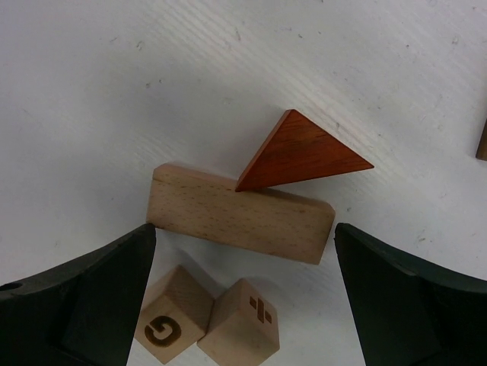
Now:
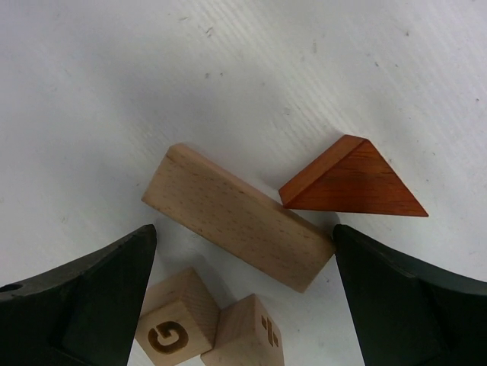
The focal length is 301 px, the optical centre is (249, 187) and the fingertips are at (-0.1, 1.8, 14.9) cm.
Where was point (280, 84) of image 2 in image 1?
[215, 76]
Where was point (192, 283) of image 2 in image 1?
[179, 278]
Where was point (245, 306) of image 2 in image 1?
[234, 291]
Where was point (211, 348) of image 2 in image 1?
[204, 334]
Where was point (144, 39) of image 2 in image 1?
[85, 66]
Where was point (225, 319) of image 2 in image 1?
[218, 307]
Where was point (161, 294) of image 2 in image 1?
[154, 291]
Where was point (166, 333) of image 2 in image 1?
[160, 328]
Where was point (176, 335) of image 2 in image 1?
[169, 328]
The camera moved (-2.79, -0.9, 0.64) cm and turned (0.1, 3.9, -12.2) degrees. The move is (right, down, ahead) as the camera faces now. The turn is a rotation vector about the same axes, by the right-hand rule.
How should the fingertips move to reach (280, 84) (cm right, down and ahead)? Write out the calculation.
Match in image 1: (215, 76)
Lens distortion: small
With the camera's turn undone = (215, 76) rotated by (-0.1, -3.9, 12.2) degrees = (219, 69)
Parallax in x = 219 - 280 = -61 px
Pixels from centre = 219 - 249 = -30 px
Depth = (focal length · move right - pixels from centre · move ahead) / parallax = (301 · (-2.79) - (-30) · 0.64) / (-61) = (-839.79 - (-19.2)) / (-61) = -820.59 / (-61) = 13.5 cm
Right of the camera = (x - centre x) · depth / focal length = (280 - 249) · 13.5 / 301 = 1.4 cm
Down from the camera = (y - centre y) · depth / focal length = (84 - 187) · 13.5 / 301 = -4.6 cm
Offset = (right, down, depth) - fingertips = (1.4, -4.6, 13.5) - (-0.1, 1.8, 14.9) = (1.5, -6.4, -1.4) cm
Is that point where the fingertips would close? no
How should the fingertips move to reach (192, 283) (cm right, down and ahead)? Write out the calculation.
Match in image 1: (179, 278)
Lens distortion: small
With the camera's turn undone = (179, 278) rotated by (-0.1, -3.9, 12.2) degrees = (139, 261)
Parallax in x = 139 - 192 = -53 px
Pixels from centre = 139 - 249 = -110 px
Depth = (focal length · move right - pixels from centre · move ahead) / parallax = (301 · (-2.79) - (-110) · 0.64) / (-53) = (-839.79 - (-70.4)) / (-53) = -769.39 / (-53) = 14.5 cm
Right of the camera = (x - centre x) · depth / focal length = (192 - 249) · 14.5 / 301 = -2.7 cm
Down from the camera = (y - centre y) · depth / focal length = (283 - 187) · 14.5 / 301 = 4.6 cm
Offset = (right, down, depth) - fingertips = (-2.7, 4.6, 14.5) - (-0.1, 1.8, 14.9) = (-2.6, 2.8, -0.4) cm
Is that point where the fingertips would close? maybe
